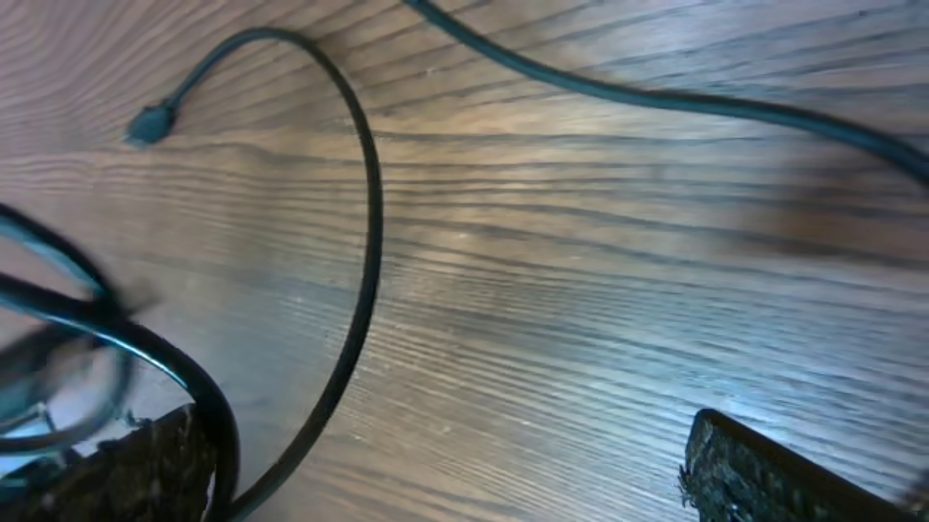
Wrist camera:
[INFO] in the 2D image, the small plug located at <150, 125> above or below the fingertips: Above
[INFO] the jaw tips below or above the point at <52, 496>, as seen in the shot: Above
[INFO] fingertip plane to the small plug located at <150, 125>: 19 centimeters
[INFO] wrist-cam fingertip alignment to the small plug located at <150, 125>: Left: 17 centimeters, up: 3 centimeters
